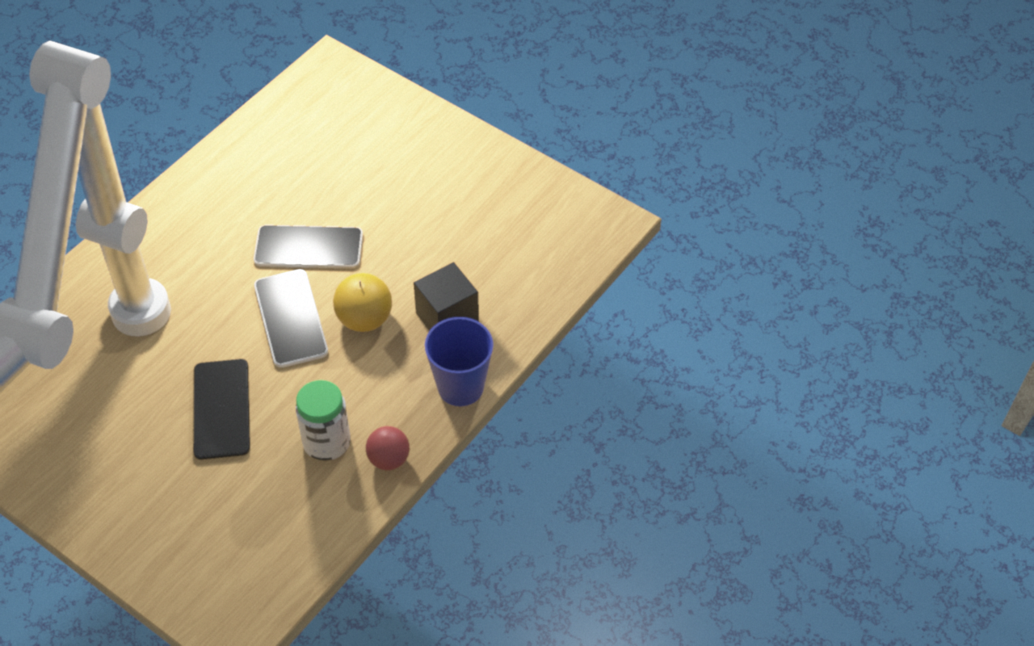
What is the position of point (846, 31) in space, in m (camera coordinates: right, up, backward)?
(0.831, 0.737, -3.786)

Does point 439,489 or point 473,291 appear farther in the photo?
point 439,489

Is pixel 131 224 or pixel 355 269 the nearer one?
pixel 131 224

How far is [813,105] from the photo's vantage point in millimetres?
3631

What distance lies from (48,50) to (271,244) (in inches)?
20.26

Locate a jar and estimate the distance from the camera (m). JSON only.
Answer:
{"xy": [322, 420], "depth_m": 1.862}

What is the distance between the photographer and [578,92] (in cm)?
365.2

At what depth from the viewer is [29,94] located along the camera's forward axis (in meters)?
3.637

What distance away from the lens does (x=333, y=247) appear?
7.020 feet

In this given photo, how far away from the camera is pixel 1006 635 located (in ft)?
9.235

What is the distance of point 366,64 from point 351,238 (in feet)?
1.194

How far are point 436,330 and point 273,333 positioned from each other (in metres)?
0.249

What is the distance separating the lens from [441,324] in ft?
6.400

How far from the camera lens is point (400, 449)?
74.69 inches

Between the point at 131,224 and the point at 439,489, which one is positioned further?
the point at 439,489

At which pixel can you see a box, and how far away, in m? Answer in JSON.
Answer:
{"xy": [445, 296], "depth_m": 2.009}

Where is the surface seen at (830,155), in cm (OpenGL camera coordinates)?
(73.8, 39.5, -353.4)

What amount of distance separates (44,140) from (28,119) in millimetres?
2034

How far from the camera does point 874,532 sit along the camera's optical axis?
294.3 centimetres
